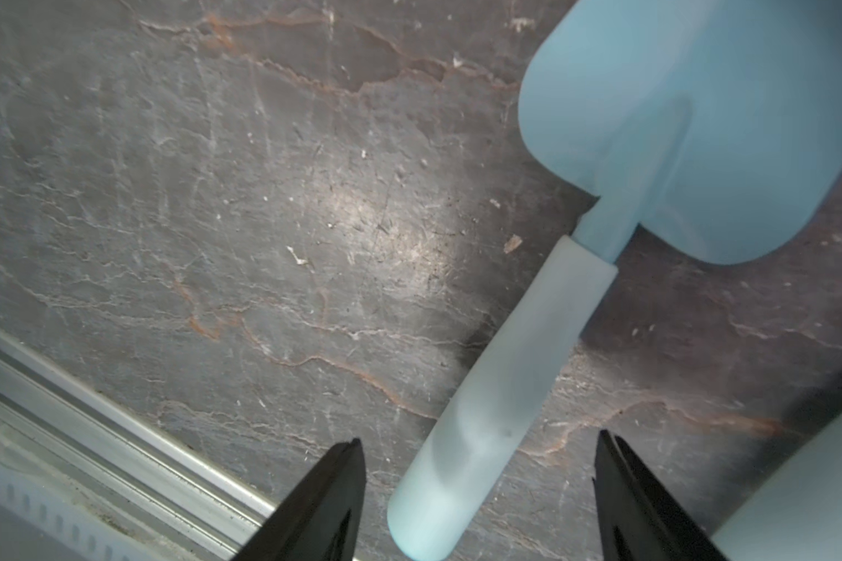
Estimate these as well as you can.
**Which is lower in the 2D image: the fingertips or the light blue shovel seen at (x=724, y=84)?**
The fingertips are lower in the 2D image.

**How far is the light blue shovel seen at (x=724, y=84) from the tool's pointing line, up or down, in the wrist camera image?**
Just 0.084 m up.

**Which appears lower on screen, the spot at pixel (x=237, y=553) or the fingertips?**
The spot at pixel (x=237, y=553) is lower in the image.

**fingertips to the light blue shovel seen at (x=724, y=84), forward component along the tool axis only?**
Approx. 0.037 m.

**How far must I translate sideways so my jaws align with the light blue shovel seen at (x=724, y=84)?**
Close to 0.061 m right.

